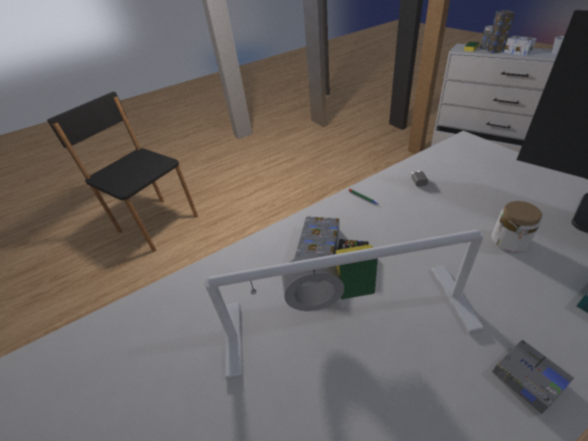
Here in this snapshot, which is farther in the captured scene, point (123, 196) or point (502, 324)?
point (123, 196)

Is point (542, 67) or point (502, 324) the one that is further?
point (542, 67)

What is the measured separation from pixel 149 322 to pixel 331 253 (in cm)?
43.1

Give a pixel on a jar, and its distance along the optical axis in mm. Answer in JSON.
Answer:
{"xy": [516, 226], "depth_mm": 735}

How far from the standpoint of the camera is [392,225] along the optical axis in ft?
2.91

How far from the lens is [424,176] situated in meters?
0.99

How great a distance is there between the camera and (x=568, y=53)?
27.99 inches

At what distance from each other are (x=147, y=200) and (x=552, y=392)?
8.715ft

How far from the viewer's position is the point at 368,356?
632 mm

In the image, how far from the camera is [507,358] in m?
0.58

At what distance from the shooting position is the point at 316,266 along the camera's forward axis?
0.56 m

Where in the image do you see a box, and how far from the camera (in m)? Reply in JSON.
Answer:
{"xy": [532, 376], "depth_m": 0.552}

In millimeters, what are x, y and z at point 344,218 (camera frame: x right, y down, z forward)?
(138, -6, 928)

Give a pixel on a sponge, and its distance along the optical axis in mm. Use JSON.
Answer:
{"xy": [357, 275], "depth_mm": 608}

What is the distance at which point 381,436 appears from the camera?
53.5 centimetres

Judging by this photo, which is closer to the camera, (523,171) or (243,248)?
(243,248)

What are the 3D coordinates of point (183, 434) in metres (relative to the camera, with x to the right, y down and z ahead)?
(-0.186, 0.358, 0.566)

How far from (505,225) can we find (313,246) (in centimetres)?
43.1

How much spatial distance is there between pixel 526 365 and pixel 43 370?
90.2 cm

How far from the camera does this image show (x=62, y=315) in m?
1.89
